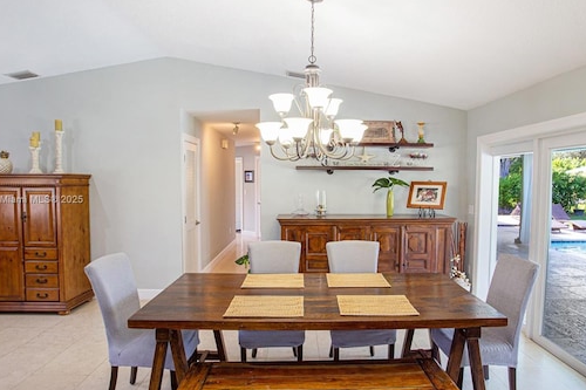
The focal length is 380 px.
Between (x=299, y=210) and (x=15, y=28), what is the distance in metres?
3.18

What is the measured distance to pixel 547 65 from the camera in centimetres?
275

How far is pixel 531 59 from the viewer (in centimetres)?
273

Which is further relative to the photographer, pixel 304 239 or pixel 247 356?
pixel 304 239

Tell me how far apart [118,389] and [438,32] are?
337 centimetres

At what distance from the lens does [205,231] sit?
5.88 meters

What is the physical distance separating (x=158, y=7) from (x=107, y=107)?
1968 millimetres

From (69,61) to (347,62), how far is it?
9.89ft

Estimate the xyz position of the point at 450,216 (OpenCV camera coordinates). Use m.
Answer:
(1.92, 0.26, 4.56)

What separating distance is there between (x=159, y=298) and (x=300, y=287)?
0.88 m

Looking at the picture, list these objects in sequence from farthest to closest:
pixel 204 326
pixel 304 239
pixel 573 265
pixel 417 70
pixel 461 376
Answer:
1. pixel 304 239
2. pixel 417 70
3. pixel 573 265
4. pixel 461 376
5. pixel 204 326

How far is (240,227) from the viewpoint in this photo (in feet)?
32.6

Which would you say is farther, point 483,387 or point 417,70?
point 417,70

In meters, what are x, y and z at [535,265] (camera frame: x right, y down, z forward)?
(1.47, 0.43, 2.25)

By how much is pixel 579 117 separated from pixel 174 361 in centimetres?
317

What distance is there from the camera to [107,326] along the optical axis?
2.34 metres

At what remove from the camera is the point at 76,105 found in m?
4.65

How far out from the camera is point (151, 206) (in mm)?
4690

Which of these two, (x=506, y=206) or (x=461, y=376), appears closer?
(x=461, y=376)

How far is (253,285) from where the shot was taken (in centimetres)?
257

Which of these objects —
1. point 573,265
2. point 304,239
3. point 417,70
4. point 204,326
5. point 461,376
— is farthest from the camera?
point 304,239

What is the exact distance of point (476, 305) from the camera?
215 cm

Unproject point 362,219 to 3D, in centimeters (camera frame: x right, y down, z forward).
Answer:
(76, 27, 410)
